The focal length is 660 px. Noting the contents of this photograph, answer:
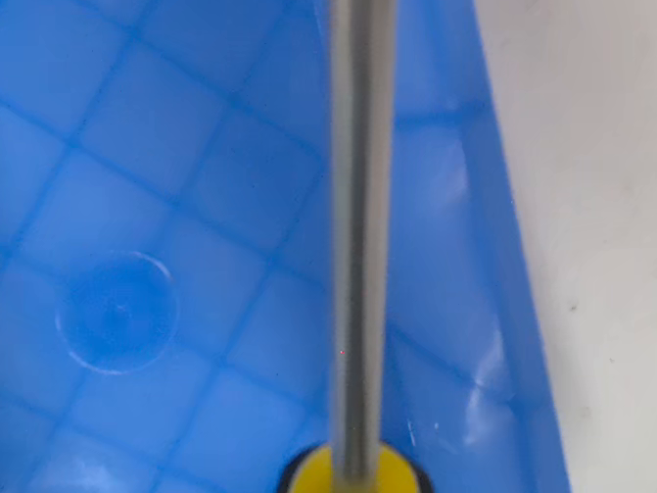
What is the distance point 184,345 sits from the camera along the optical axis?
14.9 cm

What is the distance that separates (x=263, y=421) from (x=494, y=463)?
0.06 meters

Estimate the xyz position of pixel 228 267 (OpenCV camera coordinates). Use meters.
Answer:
(-0.022, 0.004, 0.149)

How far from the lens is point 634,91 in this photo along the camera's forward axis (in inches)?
7.02

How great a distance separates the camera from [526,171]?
6.76 inches

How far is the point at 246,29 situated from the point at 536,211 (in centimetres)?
8.7

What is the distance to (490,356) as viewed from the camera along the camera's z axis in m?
0.11

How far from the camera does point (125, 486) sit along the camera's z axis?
14.9 centimetres

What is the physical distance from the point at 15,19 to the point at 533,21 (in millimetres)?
122

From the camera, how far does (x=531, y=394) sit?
11.0 cm

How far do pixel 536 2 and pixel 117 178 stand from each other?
0.11 m

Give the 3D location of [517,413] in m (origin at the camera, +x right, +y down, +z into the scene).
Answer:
(0.032, 0.026, 0.111)

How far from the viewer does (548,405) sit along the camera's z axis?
110mm

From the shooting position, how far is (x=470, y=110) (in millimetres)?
101

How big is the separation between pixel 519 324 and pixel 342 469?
49 mm

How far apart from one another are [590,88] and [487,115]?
0.292ft

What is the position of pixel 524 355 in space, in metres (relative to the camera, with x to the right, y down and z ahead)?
(0.032, 0.016, 0.109)

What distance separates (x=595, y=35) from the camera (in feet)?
0.57
